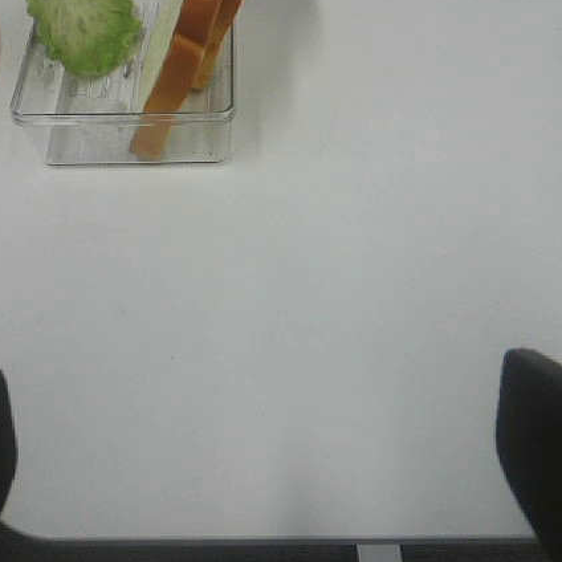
**Question:** From the jaws, how far left or right is the bread slice at (179, 39)? Tell me briefly.
**Answer:** 2.9 cm to the left, more or less.

**Question:** Determine if the end effector, advanced 61 cm along its pointing direction, would still be short of the bread slice at (179, 39).
**Answer:** no

**Question:** What's the vertical misalignment between the gripper heading and the bread slice at (179, 39), seen in the wrist cam? Tell me briefly.
**Answer:** 4.4 cm up in the wrist view.

